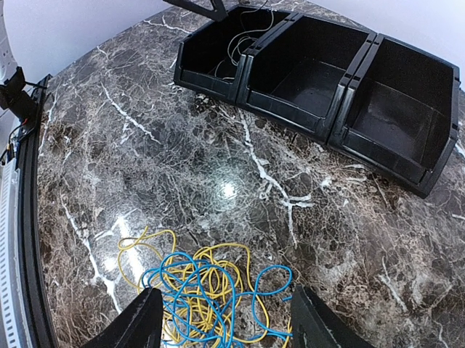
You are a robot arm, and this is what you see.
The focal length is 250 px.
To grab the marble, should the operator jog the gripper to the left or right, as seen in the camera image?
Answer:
left
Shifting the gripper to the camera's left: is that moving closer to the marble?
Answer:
yes
